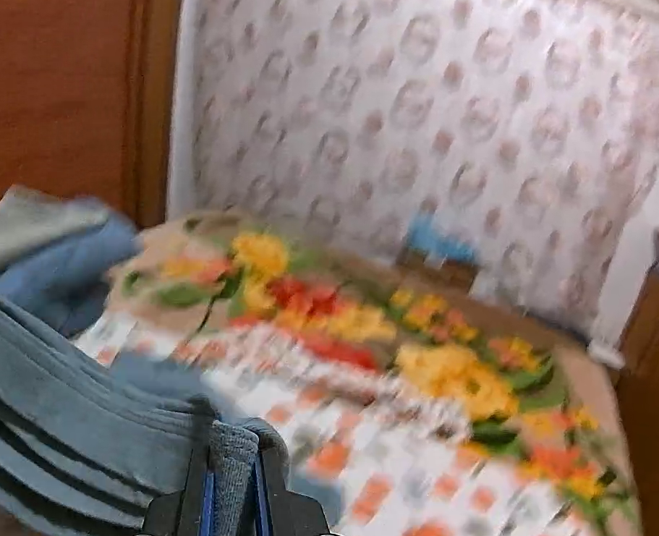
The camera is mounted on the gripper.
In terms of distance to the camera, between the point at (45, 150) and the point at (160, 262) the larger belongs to the point at (160, 262).
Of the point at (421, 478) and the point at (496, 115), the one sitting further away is the point at (496, 115).
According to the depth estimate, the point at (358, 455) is 36 cm from the camera.
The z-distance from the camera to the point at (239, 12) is 202 cm.
